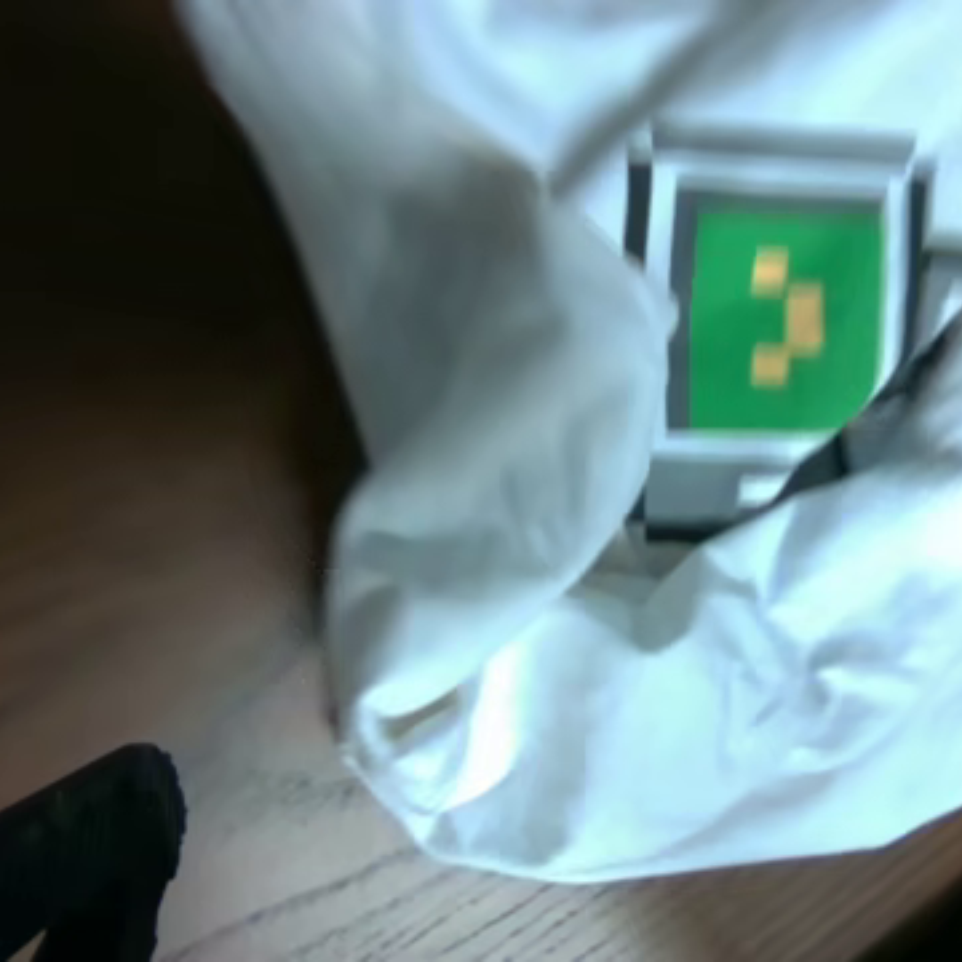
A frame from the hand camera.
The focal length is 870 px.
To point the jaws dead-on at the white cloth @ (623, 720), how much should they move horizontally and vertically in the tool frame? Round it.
right 0.01 meters, then down 0.08 meters
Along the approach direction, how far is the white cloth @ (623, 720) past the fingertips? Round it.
~0.10 meters
